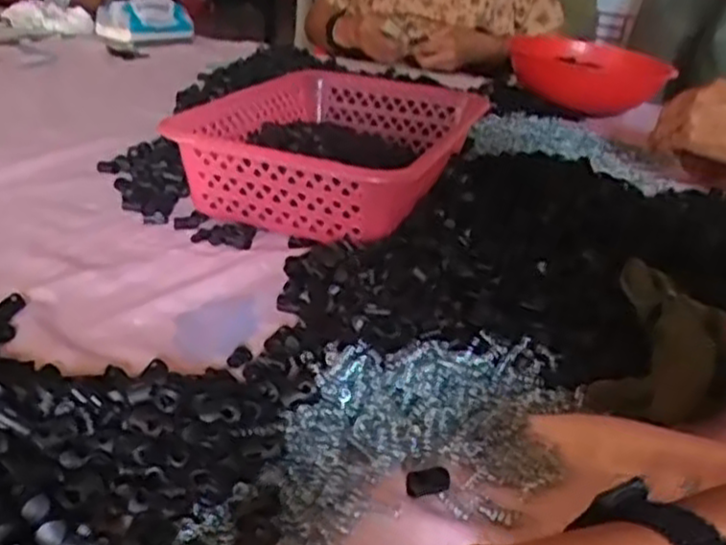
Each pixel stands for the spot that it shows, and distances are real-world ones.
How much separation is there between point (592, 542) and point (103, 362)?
0.314m

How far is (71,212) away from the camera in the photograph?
0.616m

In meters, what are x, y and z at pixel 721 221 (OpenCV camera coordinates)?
(0.320, -0.046, 0.683)

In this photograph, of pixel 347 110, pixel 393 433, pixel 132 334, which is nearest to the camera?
pixel 393 433

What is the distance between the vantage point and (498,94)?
3.540 feet

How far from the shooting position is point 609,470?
391 millimetres

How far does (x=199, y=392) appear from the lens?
0.377 metres

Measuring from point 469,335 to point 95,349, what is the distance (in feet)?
0.721

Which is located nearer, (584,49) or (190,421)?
(190,421)

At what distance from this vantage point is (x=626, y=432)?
399 mm

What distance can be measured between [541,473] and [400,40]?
932 millimetres

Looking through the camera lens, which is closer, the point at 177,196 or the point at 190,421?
the point at 190,421

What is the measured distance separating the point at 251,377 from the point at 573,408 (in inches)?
7.14

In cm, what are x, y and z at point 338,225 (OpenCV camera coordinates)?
(-1.9, -3.5, 57.3)

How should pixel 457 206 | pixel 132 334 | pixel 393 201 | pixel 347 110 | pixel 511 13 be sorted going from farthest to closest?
pixel 511 13 → pixel 347 110 → pixel 457 206 → pixel 393 201 → pixel 132 334

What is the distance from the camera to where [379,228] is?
0.571 meters

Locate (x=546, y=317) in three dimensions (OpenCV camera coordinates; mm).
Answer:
(121, 29, 505)

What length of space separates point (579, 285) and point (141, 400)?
0.310 m

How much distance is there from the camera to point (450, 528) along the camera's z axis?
344 millimetres

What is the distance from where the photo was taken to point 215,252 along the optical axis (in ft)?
1.886

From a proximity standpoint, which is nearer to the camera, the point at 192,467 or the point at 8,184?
the point at 192,467

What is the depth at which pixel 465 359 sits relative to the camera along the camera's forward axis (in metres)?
0.432

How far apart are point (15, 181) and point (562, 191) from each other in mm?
471
